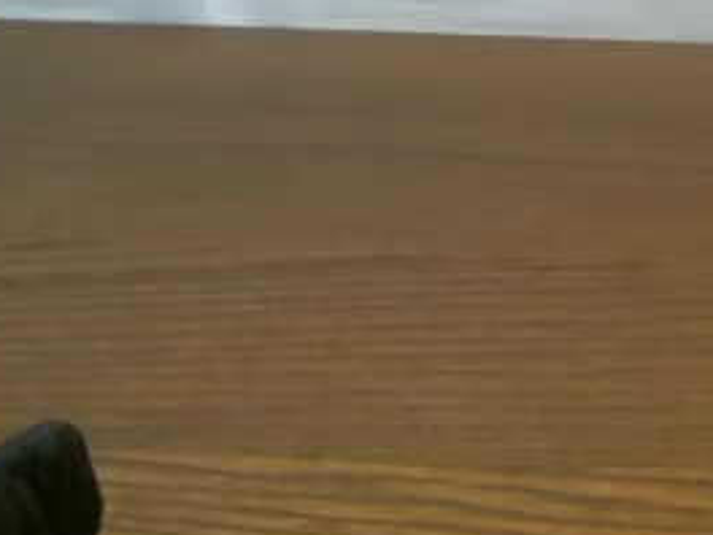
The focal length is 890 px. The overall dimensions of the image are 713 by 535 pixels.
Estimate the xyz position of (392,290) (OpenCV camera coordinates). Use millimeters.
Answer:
(18, 10, 398)

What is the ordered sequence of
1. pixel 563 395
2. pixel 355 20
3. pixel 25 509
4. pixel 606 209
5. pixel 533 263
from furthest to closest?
pixel 355 20, pixel 606 209, pixel 533 263, pixel 563 395, pixel 25 509

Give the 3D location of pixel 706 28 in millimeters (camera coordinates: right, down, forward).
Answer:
(243, -166, 577)

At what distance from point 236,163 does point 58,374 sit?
16.1 centimetres

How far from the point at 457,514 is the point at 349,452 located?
0.048m

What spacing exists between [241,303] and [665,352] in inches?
7.14

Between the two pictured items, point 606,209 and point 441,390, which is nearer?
point 441,390

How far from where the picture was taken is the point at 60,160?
19.90 inches

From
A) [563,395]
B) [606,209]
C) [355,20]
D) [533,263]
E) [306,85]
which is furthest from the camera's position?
[355,20]

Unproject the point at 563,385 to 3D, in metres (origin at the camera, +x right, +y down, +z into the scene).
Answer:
(0.081, 0.046, 0.341)

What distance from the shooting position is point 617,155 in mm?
474

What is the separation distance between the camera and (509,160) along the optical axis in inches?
18.74

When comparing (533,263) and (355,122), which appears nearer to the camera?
(533,263)

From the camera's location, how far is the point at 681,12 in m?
0.574

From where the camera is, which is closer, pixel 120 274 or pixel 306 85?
pixel 120 274

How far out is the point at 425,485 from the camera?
1.018ft

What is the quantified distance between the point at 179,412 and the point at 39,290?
4.22 inches

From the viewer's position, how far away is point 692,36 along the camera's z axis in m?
0.583

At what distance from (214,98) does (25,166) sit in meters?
0.112

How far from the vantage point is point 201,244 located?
435 millimetres

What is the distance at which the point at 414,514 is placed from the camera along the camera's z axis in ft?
0.990

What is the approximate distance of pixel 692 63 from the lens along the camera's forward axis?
0.562 m

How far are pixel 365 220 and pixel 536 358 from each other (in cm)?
12.5
